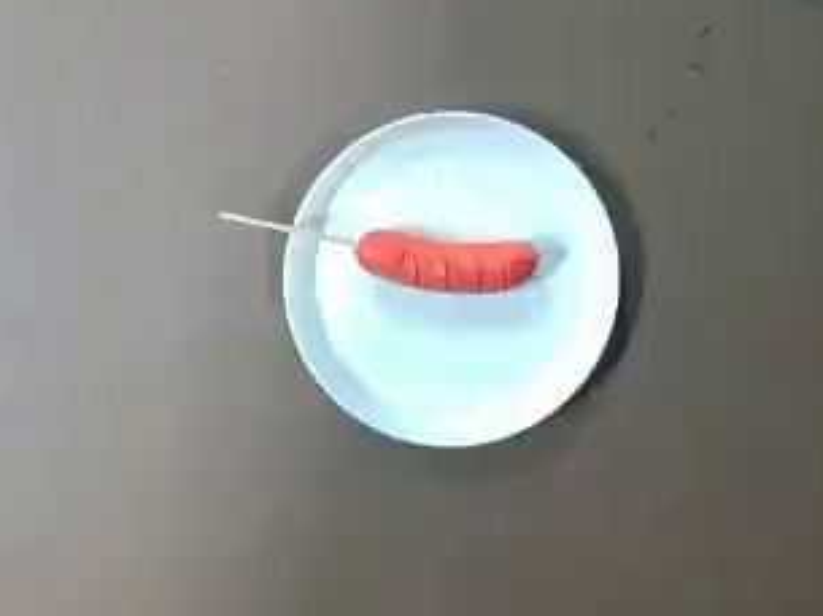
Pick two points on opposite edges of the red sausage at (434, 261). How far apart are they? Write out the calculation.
Real size: about 9.7 cm
Edges: (356, 255), (536, 271)
Apparent size = sqrt((536 - 356)^2 + (271 - 255)^2) = 181 px
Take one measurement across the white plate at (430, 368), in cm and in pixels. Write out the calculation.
Real size: about 18.4 cm
Edges: (451, 112), (451, 444)
Apparent size = 444 - 112 = 332 px
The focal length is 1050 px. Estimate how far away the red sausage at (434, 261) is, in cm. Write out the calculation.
Distance from the camera = focal length * real size / apparent size = 1050 * 9.7 / 181 = 56.3 cm
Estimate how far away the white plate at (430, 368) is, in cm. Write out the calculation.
Distance from the camera = focal length * real size / apparent size = 1050 * 18.4 / 332 = 58.2 cm
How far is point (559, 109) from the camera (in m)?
0.573
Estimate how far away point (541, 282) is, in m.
0.584
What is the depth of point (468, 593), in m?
0.621
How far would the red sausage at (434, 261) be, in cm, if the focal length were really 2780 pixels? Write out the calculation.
Distance from the camera = focal length * real size / apparent size = 2780 * 9.7 / 181 = 149.0 cm
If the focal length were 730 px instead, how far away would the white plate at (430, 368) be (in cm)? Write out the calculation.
Distance from the camera = focal length * real size / apparent size = 730 * 18.4 / 332 = 40.5 cm
